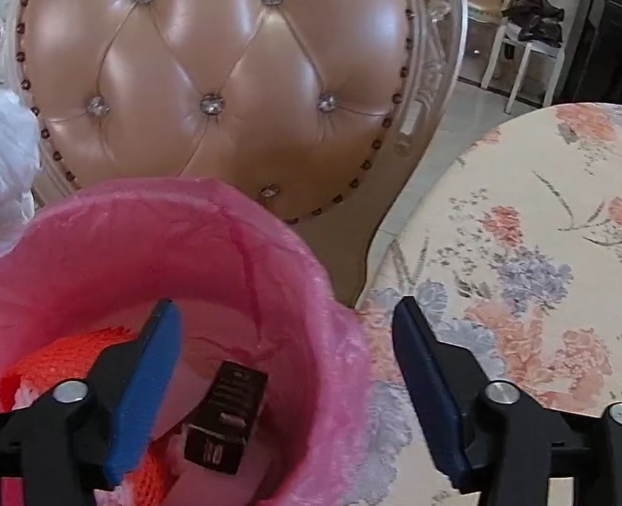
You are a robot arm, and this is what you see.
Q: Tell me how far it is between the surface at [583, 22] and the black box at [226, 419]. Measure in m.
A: 2.470 m
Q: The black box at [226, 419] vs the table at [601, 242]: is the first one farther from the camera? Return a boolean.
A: False
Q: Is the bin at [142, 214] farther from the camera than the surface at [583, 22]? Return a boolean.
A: False
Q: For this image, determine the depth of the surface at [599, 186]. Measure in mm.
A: 407 mm
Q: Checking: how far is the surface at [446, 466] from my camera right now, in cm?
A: 7.5 cm
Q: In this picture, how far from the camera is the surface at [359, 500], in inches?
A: 7.8 in
